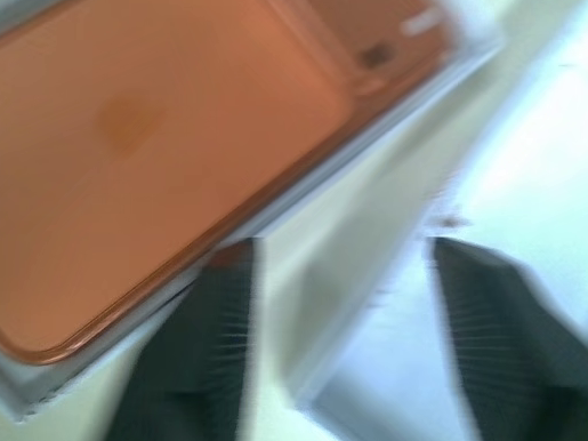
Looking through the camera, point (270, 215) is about 124 millimetres away.
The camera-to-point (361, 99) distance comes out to 134 millimetres.
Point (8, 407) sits 104 millimetres from the camera.
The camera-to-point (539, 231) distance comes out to 169 millimetres.
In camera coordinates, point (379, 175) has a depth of 156 millimetres.
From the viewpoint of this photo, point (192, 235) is 114 millimetres away.
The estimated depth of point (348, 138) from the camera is 132 millimetres.
